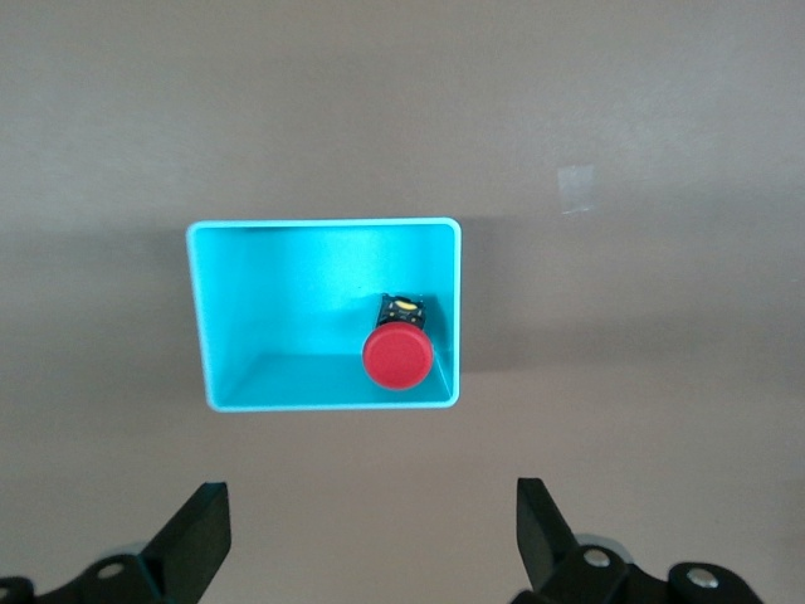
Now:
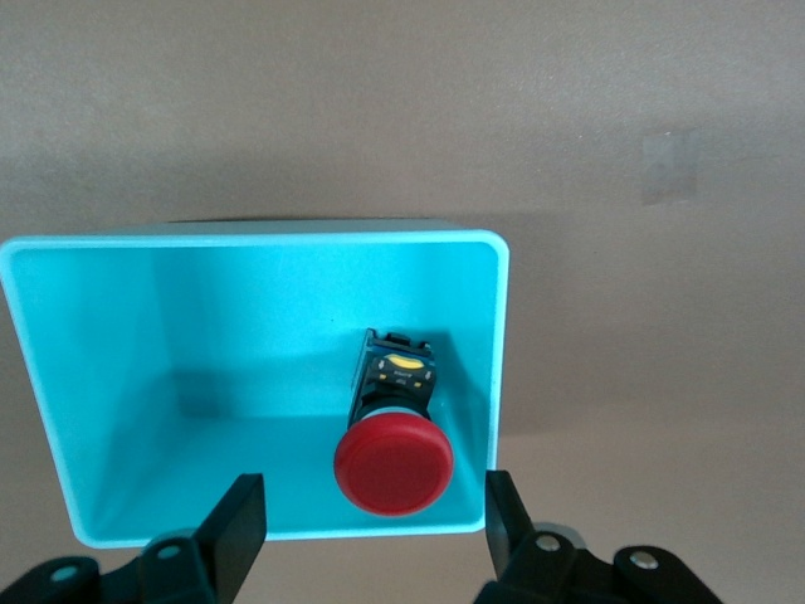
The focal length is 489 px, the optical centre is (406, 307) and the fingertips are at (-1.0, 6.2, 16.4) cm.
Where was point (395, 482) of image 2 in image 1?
[396, 364]
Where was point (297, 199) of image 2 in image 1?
[339, 209]
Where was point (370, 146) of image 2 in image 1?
[385, 176]
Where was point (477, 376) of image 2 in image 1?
[447, 311]
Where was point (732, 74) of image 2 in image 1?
[610, 130]
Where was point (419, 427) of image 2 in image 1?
[411, 331]
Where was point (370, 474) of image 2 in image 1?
[382, 358]
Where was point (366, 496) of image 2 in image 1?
[378, 373]
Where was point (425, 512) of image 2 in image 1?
[415, 391]
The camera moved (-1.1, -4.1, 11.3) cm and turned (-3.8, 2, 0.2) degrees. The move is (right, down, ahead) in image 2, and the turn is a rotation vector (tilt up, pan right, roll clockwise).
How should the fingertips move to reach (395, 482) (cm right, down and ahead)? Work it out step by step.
Match in image 1: (396, 364)
Lens distortion: small
Without the rotation = (396, 364) rotated by (3.8, -2, -0.2) degrees = (379, 331)
Disparity in y = 331 - 482 = -151 px
Pixels from centre = 331 - 307 = 24 px
Depth = (focal length * move down - pixels from centre * move ahead) / disparity = (489 * (-4.1) - 24 * 11.3) / (-151) = (-2004.9 - 271.2) / (-151) = -2276.1 / (-151) = 15.1 cm
Right of the camera = (x - centre x) * depth / focal length = (395 - 406) * 15.1 / 489 = -0.3 cm
Down from the camera = (y - centre y) * depth / focal length = (482 - 307) * 15.1 / 489 = 5.4 cm
Offset = (right, down, depth) - fingertips = (-0.3, 5.4, 15.1) - (-1.0, 6.2, 16.4) = (0.7, -0.8, -1.3) cm
Between the fingers? yes
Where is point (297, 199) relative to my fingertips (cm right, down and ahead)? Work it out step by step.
Match in image 1: (339, 209)
Lens distortion: small
Without the rotation = (339, 209) rotated by (3.8, -2, -0.2) degrees = (320, 174)
Disparity in y = 174 - 199 = -25 px
Pixels from centre = 174 - 307 = -133 px
Depth = (focal length * move down - pixels from centre * move ahead) / disparity = (489 * (-4.1) - (-133) * 11.3) / (-25) = (-2004.9 - (-1502.9)) / (-25) = -502 / (-25) = 20.1 cm
Right of the camera = (x - centre x) * depth / focal length = (297 - 406) * 20.1 / 489 = -4.5 cm
Down from the camera = (y - centre y) * depth / focal length = (199 - 307) * 20.1 / 489 = -4.4 cm
Offset = (right, down, depth) - fingertips = (-4.5, -4.4, 20.1) - (-1.0, 6.2, 16.4) = (-3.5, -10.6, 3.7) cm
Between the fingers? no
